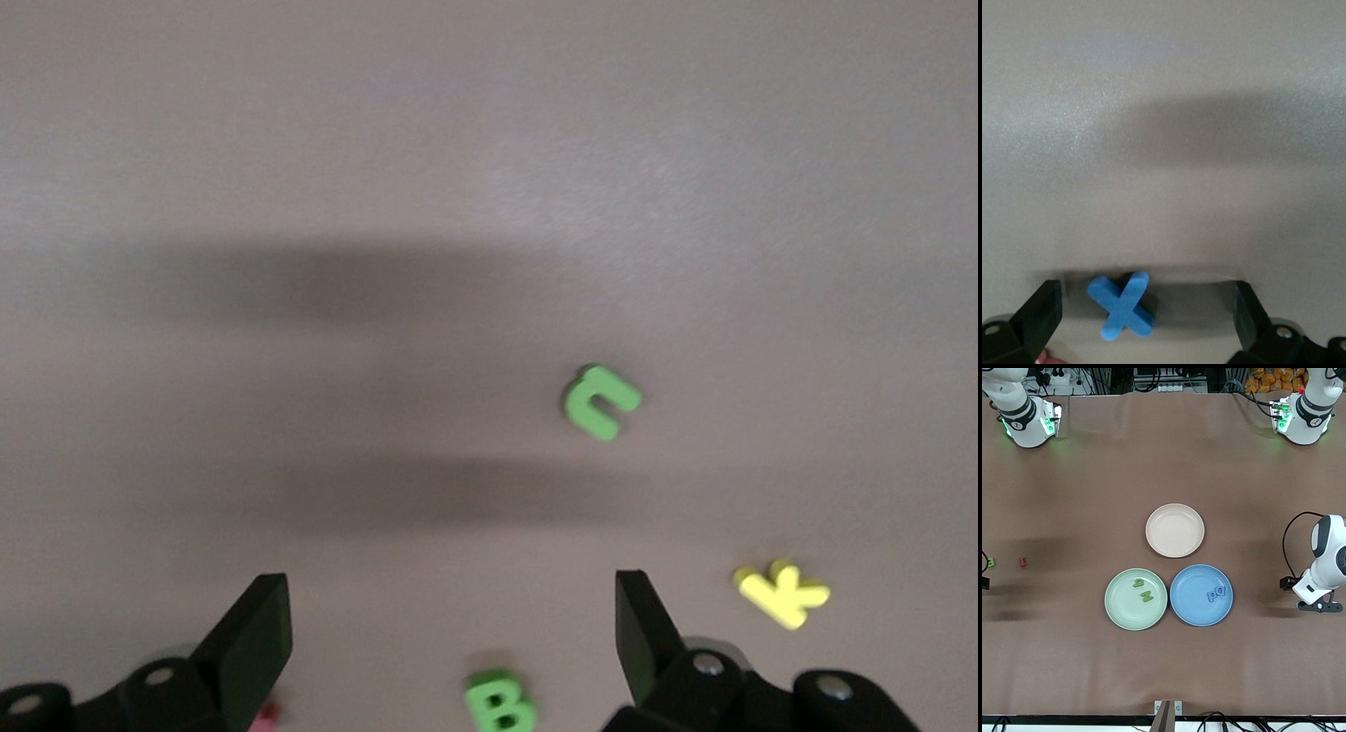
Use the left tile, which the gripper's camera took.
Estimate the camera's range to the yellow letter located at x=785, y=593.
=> 0.240 m
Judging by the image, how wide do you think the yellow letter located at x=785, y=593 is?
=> 0.031 m
